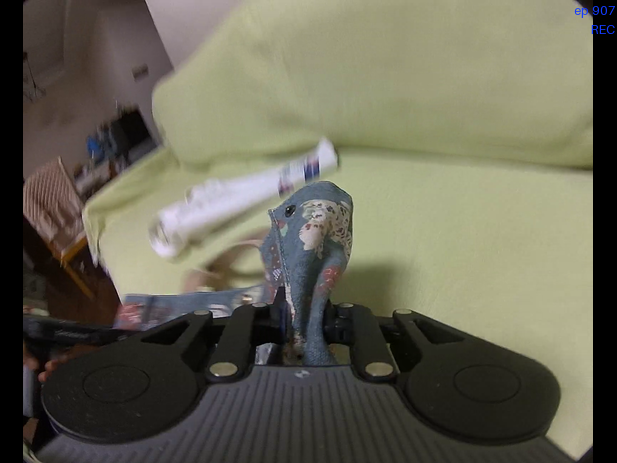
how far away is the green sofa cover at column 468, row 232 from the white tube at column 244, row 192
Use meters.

approx 0.416 m

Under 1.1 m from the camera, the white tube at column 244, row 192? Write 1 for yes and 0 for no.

1

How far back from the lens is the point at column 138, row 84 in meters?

I'd say 2.064 m.

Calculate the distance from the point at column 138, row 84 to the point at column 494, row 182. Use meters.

Just about 3.102 m.

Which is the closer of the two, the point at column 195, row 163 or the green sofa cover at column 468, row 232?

The green sofa cover at column 468, row 232, it seems.

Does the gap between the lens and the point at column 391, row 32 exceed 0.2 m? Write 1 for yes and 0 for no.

1

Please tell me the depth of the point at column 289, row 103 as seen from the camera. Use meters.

Approximately 0.580 m.

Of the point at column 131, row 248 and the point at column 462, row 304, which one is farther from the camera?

The point at column 131, row 248, I'd say.

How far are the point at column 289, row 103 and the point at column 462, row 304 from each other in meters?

Somewhere around 0.565 m.

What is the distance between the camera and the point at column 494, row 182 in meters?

The point at column 494, row 182 sits about 0.302 m away.

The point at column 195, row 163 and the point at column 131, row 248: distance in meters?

Around 0.518 m, point to point.

